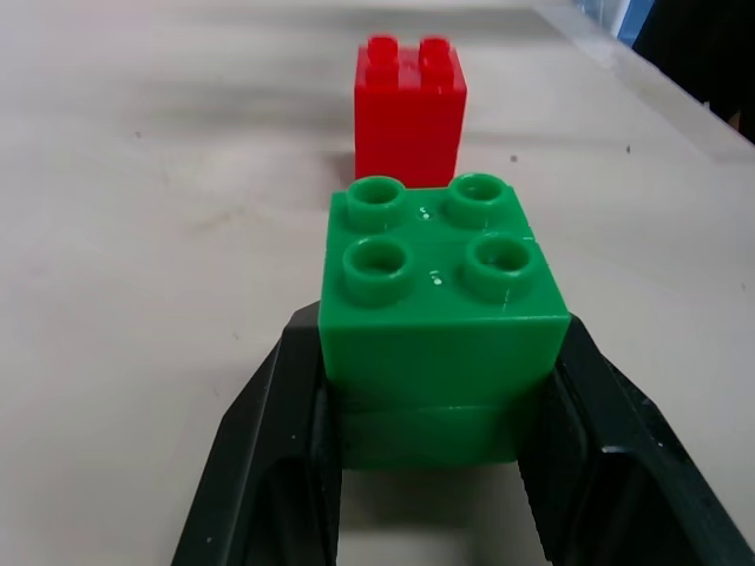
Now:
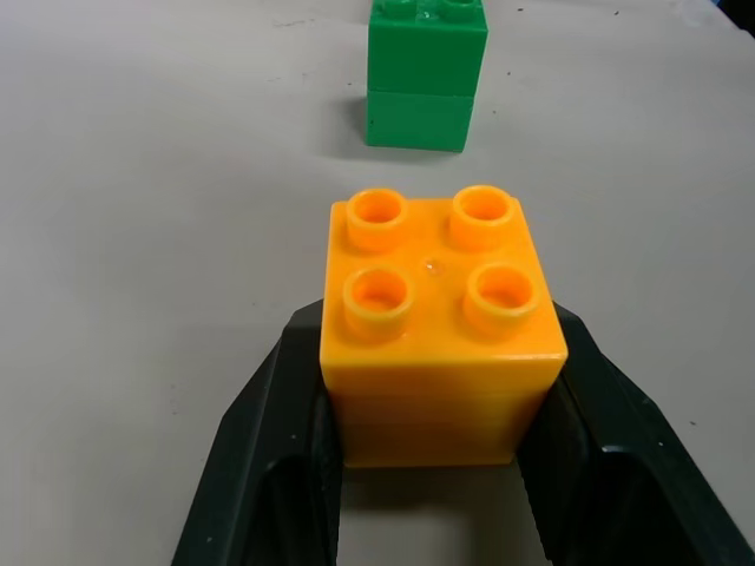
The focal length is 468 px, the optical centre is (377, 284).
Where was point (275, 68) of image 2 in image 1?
[159, 293]
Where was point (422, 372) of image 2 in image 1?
moved
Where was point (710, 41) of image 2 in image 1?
[716, 161]
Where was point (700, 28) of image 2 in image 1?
[696, 142]
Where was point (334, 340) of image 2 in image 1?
moved
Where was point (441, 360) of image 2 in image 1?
moved
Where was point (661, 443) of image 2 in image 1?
on the gripper
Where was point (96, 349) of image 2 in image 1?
out of view
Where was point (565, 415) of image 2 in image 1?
on the gripper
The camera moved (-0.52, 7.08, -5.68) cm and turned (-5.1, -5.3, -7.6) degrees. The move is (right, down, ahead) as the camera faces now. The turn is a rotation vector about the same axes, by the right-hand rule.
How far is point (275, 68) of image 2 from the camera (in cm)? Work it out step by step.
Same point in image 1: (159, 293)
Lens distortion: small
With the camera's turn undone = (159, 293) rotated by (5.1, 5.3, 7.6) degrees = (212, 227)
Shift in y = 227 - 68 = 159 px
Pixels from centre = 227 - 284 = -57 px
Depth = (focal length × move down - pixels from centre × move ahead) / shift = (468 × 7.08 - (-57) × (-5.68)) / 159 = (3313.44 - 323.76) / 159 = 2989.68 / 159 = 18.8 cm
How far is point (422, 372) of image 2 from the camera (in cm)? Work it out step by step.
Same point in image 1: it moved, so can't triangulate
Depth by eye ≈ 6.3 cm
